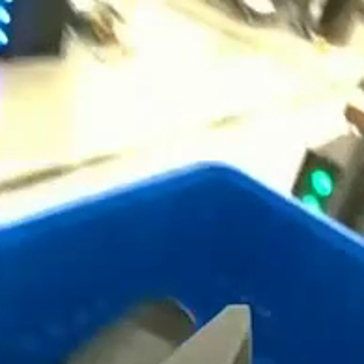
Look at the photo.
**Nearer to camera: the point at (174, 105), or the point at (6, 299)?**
The point at (6, 299).

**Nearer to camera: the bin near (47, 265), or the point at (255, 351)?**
The bin near (47, 265).

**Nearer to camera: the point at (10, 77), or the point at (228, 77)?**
The point at (10, 77).

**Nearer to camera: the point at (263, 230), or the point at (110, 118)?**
The point at (263, 230).

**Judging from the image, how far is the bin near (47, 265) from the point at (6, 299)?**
Roughly 0.05 meters.

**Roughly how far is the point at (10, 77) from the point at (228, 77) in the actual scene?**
Roughly 1.59 meters.

